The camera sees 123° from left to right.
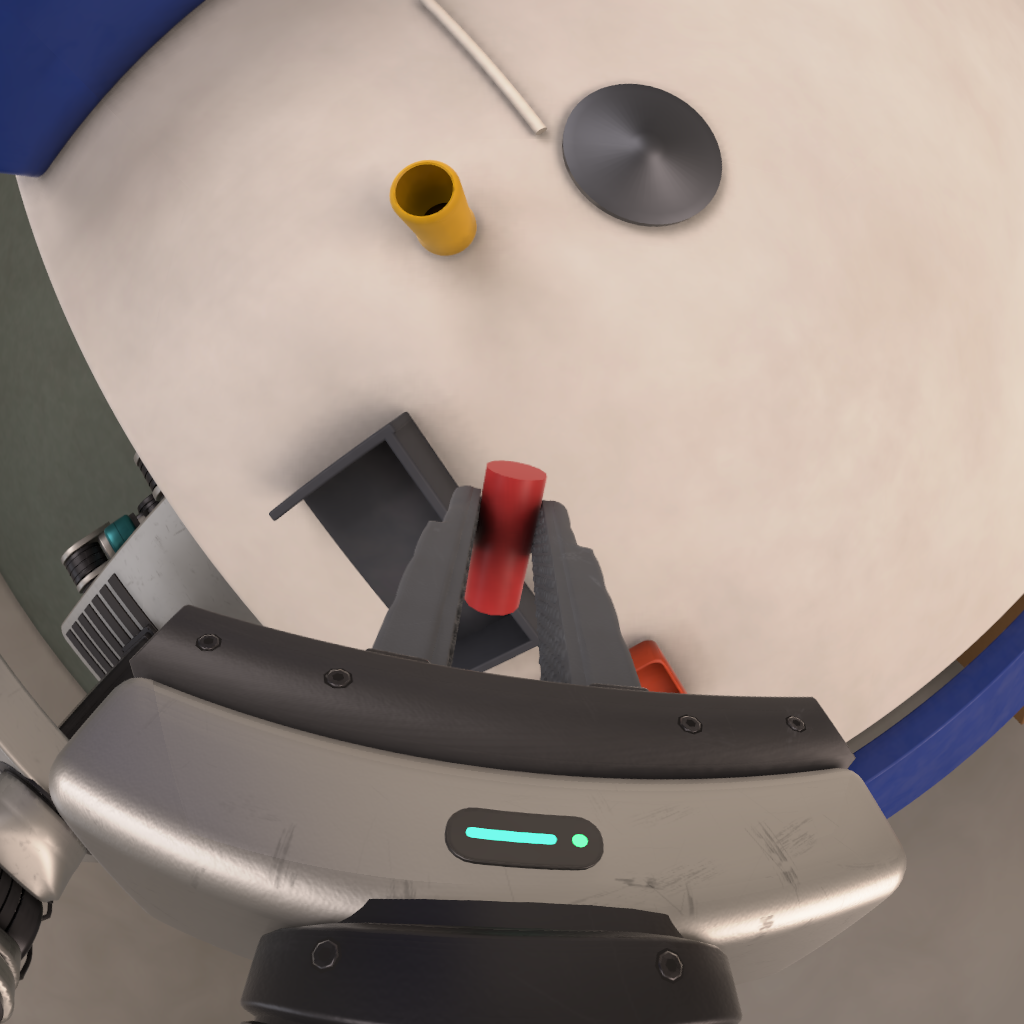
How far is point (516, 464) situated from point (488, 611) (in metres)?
0.066

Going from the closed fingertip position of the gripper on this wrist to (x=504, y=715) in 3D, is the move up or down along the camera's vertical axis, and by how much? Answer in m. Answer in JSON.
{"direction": "down", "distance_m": 0.028}

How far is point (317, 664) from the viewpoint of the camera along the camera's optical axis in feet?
0.228

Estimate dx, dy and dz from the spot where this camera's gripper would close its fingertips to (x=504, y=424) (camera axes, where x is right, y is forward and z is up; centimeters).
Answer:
(-0.3, 14.5, 6.9)

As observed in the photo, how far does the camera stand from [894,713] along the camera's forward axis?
1.432m

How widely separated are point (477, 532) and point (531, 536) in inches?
0.91

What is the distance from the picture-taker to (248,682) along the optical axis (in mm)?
61

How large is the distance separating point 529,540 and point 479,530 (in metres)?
0.022

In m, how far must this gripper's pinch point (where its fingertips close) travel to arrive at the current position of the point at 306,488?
0.178

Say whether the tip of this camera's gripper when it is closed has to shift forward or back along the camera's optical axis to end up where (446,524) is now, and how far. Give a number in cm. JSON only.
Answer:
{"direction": "back", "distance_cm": 4.9}

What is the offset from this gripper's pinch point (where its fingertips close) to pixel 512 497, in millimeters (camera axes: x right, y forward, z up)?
(2, -19, 9)

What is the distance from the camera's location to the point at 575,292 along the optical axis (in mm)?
319

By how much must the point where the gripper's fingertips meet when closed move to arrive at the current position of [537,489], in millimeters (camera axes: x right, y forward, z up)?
(13, -16, 12)

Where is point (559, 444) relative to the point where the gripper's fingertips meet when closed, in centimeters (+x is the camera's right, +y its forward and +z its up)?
(3.8, 15.1, 5.5)

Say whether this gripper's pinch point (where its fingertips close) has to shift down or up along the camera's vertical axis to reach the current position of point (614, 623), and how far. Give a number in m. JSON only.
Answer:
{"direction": "down", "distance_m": 0.026}

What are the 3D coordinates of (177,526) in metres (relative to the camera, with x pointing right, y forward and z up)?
(-0.447, 0.526, -0.019)

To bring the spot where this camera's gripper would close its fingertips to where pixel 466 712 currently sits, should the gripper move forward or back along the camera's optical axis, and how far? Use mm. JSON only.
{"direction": "back", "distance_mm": 141}

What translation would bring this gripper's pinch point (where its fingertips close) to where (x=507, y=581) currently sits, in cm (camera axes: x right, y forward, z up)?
(0.0, -0.5, -2.7)

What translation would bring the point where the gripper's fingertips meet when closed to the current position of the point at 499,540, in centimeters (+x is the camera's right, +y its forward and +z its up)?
(-0.3, -1.2, -0.9)

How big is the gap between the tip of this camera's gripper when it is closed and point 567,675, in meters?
0.115
